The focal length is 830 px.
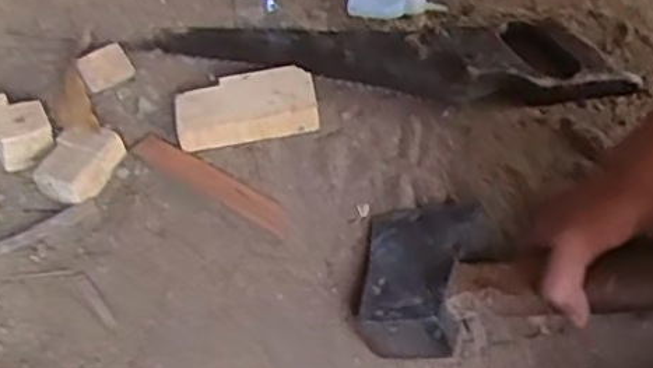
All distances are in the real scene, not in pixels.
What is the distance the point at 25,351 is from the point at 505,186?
0.340m

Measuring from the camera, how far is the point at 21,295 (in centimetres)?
53.8

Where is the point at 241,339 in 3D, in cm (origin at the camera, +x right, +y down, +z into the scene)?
(-5.4, 9.7, 51.9)

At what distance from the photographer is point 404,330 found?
1.567 ft

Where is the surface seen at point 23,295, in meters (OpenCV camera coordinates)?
(-0.199, 0.073, 0.537)

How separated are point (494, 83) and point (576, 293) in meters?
0.231

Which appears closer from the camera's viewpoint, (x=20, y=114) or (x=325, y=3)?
(x=20, y=114)

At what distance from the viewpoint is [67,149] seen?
0.590 metres

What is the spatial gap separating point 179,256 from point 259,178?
0.279ft

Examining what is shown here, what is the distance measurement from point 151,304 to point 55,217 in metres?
0.102

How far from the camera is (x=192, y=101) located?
2.026 ft

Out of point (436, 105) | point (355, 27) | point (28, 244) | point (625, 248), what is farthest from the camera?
point (355, 27)

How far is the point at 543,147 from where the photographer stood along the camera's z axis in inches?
23.91

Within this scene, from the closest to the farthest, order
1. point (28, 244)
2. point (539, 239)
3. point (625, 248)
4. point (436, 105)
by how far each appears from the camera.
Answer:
point (625, 248)
point (539, 239)
point (28, 244)
point (436, 105)

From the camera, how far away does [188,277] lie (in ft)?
1.804

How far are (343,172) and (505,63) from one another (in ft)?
0.503

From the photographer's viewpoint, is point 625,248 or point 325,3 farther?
point 325,3

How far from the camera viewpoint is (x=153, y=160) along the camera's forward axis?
607 mm

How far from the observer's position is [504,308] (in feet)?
1.551

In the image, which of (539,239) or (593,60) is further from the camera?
(593,60)

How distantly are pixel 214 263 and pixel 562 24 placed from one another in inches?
13.91

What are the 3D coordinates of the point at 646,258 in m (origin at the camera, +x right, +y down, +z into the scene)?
(0.168, 0.039, 0.438)

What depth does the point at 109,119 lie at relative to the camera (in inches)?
24.55
